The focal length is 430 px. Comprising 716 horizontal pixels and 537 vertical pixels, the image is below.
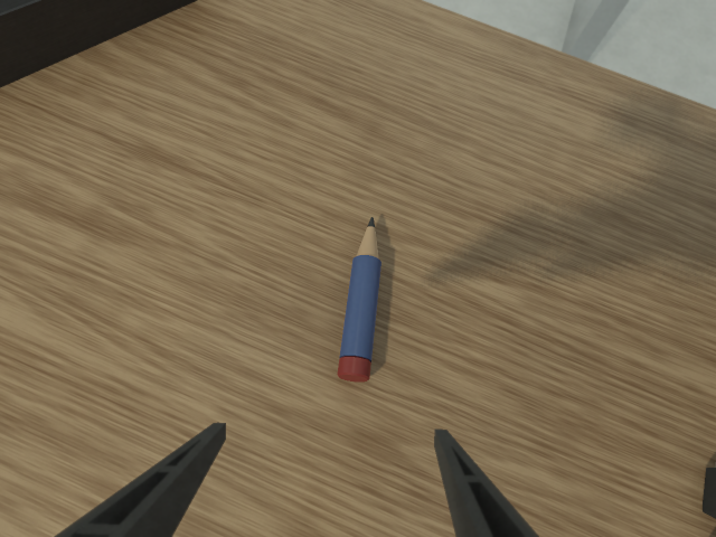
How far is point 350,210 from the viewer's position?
0.29 meters

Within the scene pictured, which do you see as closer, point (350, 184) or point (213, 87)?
point (350, 184)

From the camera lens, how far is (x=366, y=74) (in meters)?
0.35

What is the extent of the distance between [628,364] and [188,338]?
0.868ft

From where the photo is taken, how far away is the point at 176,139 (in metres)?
0.30

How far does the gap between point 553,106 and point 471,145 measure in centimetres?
9.2

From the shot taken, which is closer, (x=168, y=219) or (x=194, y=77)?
(x=168, y=219)

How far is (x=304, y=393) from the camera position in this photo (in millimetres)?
238

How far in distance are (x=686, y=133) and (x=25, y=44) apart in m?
0.51

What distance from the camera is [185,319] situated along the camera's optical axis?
0.813ft

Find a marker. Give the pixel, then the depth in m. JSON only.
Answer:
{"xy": [360, 311], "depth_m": 0.244}

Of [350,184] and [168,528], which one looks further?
[350,184]

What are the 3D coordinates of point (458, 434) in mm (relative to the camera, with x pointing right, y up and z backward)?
(55, -91, -239)

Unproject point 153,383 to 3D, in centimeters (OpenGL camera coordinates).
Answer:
(-10.9, -6.1, -23.1)

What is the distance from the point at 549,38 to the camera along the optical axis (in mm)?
1839

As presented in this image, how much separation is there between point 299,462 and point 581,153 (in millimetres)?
305

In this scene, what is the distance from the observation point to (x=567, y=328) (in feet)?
0.90

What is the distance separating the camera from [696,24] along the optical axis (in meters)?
2.02
